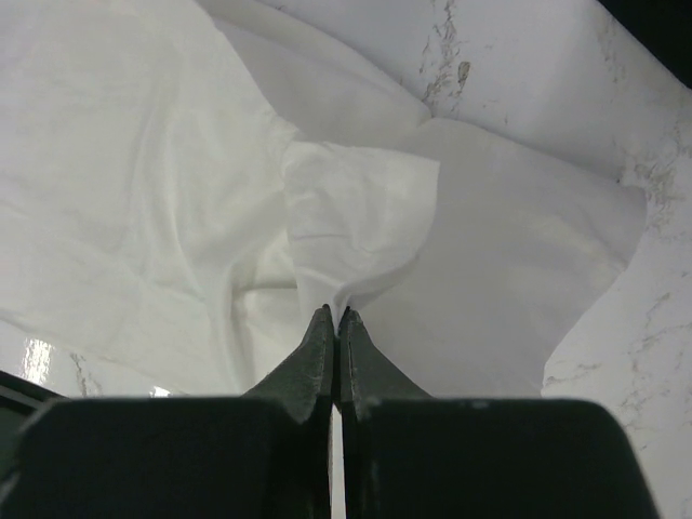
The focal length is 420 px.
How much is the distance from point (x=41, y=131) to point (x=53, y=399) (inches)?
9.6 inches

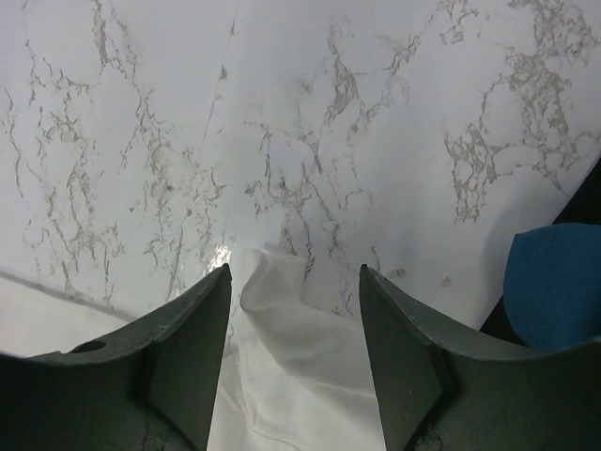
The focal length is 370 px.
How much is the distance from point (x=467, y=429) to point (x=284, y=226) (inches)?
6.1 inches

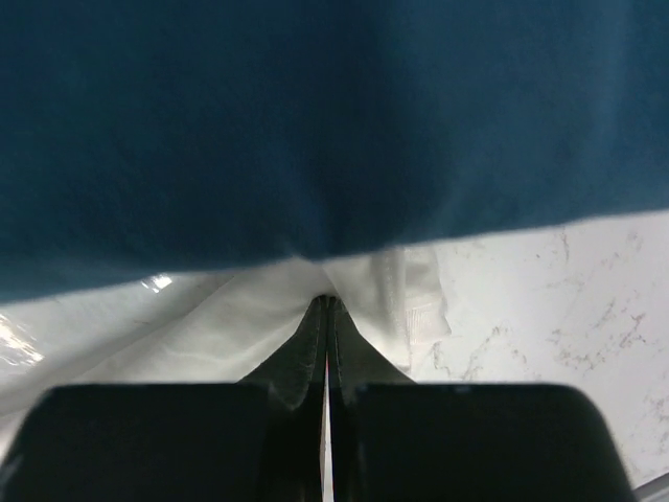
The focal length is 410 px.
How much is the distance from point (x=343, y=392) to point (x=637, y=310) (inches)?
8.6 inches

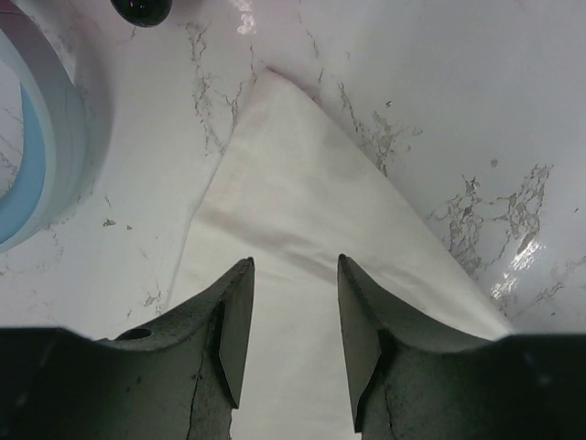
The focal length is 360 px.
How much is the distance from point (x=112, y=281) to point (x=256, y=423) (inches)?
6.8 inches

